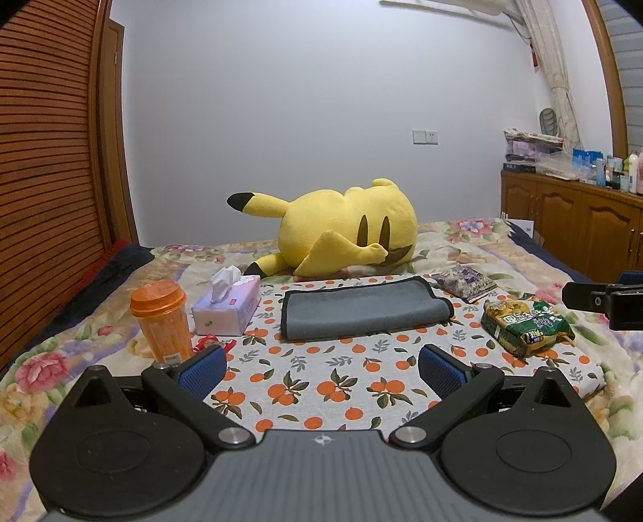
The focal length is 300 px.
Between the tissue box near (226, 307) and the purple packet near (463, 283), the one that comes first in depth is the tissue box.
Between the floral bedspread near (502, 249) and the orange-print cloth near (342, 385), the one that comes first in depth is the orange-print cloth.
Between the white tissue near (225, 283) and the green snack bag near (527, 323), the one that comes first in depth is the green snack bag.
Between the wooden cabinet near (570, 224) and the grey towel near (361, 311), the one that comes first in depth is the grey towel.
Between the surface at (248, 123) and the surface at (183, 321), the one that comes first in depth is the surface at (183, 321).
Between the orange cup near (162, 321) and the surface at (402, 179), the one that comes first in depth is the orange cup near (162, 321).
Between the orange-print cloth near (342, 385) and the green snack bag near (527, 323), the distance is 31 centimetres.
